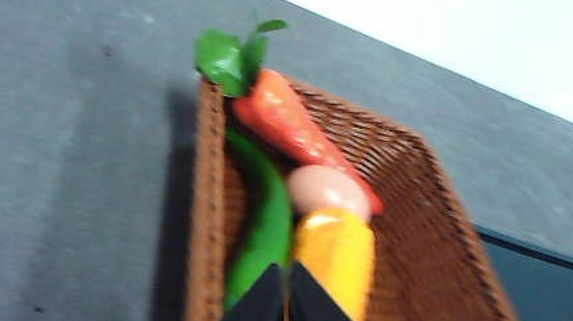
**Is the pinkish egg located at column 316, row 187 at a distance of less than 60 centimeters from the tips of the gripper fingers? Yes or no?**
yes

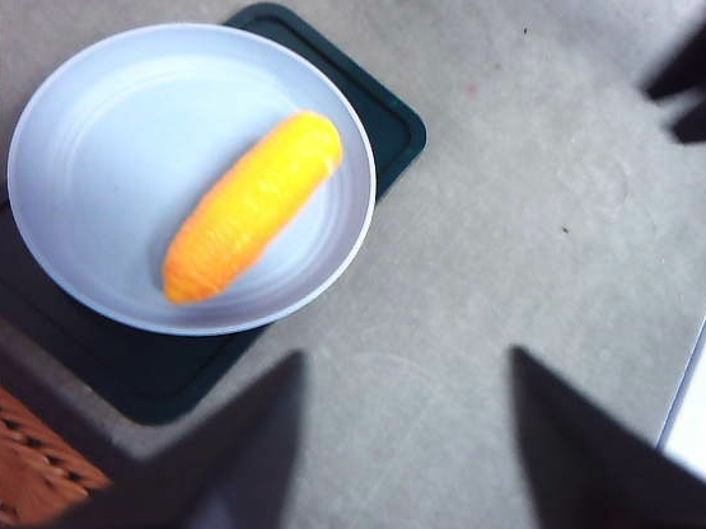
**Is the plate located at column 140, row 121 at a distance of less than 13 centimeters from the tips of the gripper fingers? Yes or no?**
no

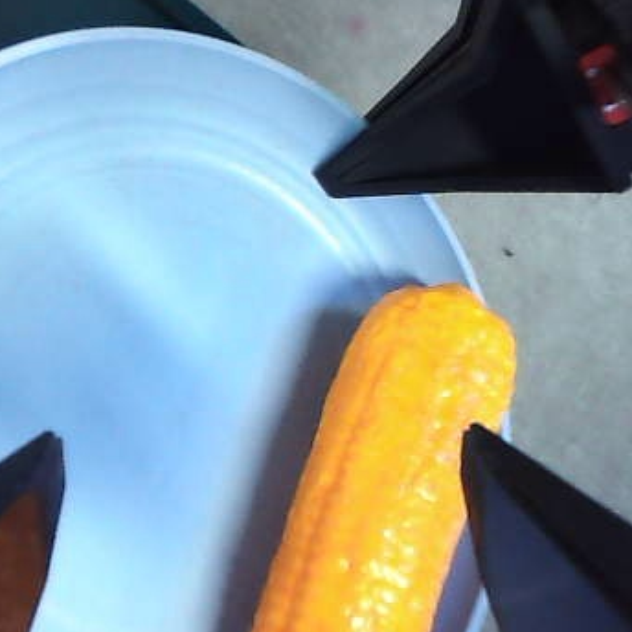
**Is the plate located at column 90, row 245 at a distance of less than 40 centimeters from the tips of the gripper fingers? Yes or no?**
yes

